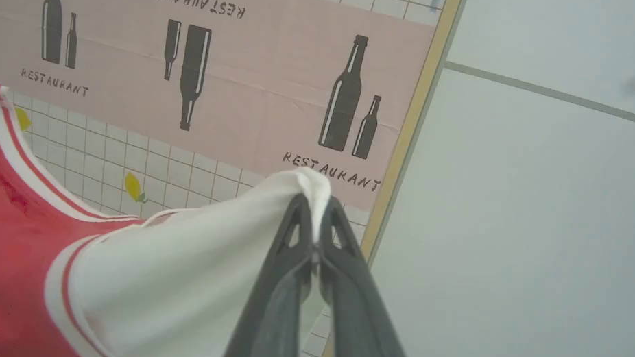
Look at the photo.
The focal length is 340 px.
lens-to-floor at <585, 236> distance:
70.4 centimeters
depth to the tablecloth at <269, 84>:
57.1 centimeters
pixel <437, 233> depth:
74.7 centimeters
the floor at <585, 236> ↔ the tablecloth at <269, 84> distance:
70.2 centimeters
